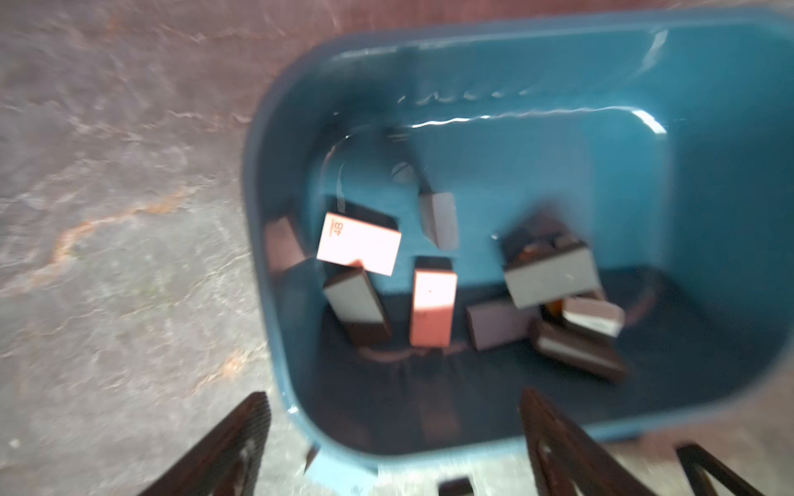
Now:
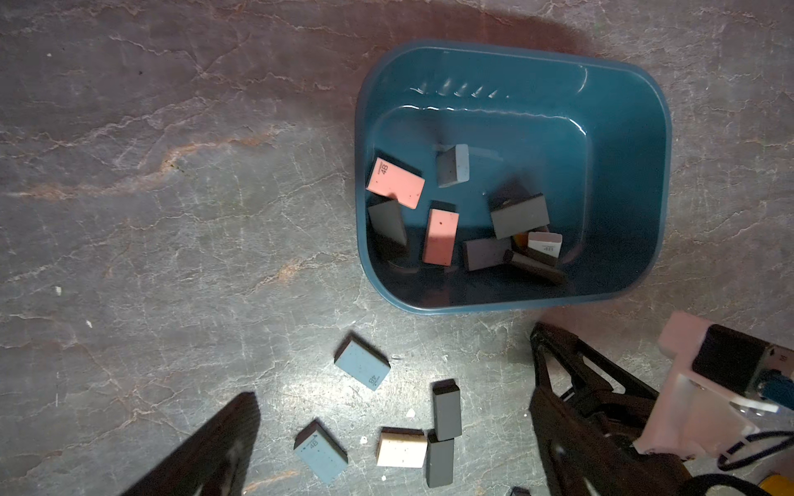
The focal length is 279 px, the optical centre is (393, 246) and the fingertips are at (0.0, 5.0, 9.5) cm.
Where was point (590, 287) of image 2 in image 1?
[670, 389]
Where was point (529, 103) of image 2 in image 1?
[561, 95]
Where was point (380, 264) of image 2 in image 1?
[351, 352]
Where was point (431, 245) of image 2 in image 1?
[418, 322]
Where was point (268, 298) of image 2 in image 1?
[214, 400]
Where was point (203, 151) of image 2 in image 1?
[102, 230]
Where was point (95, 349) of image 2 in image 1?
[27, 470]
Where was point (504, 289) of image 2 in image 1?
[529, 383]
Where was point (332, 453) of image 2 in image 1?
out of view
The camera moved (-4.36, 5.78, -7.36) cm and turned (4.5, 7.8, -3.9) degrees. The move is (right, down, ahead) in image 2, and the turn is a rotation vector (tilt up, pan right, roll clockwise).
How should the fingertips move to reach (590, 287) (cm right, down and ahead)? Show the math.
In image 1: (670, 389)
Lens distortion: small
With the camera's turn undone = (670, 389) rotated by (-4.5, -7.8, 3.9) degrees = (603, 416)
Parallax in y = 416 - 287 = 129 px
Pixels from centre = 416 - 246 = 170 px
Depth = (focal length · move down - pixels from centre · move ahead) / parallax = (279 · 5.78 - 170 · (-7.36)) / 129 = (1612.62 - (-1251.2)) / 129 = 2863.82 / 129 = 22.2 cm
Right of the camera ≈ 15.7 cm
Down from the camera ≈ 3.0 cm
From the fingertips = (right, down, depth) - fingertips = (15.7, 3.0, 22.2) - (0.0, 5.0, 9.5) = (15.7, -2.0, 12.7) cm
Would closing now pinch that exact spot? no
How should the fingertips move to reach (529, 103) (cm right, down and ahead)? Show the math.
In image 1: (561, 95)
Lens distortion: small, but non-square pixels can throw off triangulation
Depth by eye ≈ 24.5 cm
Right of the camera ≈ 11.9 cm
Down from the camera ≈ -11.8 cm
From the fingertips = (right, down, depth) - fingertips = (11.9, -11.8, 24.5) - (0.0, 5.0, 9.5) = (11.9, -16.8, 15.0) cm
Would closing now pinch that exact spot? no
